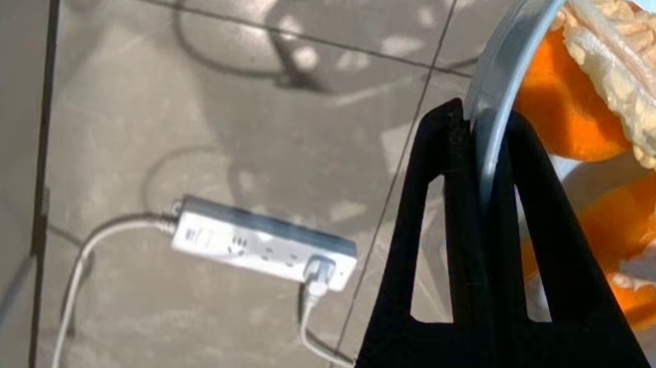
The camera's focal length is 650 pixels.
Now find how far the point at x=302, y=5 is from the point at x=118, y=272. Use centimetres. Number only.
38.9
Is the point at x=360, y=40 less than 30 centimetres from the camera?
No
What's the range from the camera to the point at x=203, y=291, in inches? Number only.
32.7
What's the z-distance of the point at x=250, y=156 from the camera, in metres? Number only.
0.739
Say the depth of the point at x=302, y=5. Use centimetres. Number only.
65.7
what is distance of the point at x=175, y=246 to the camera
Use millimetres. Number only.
751
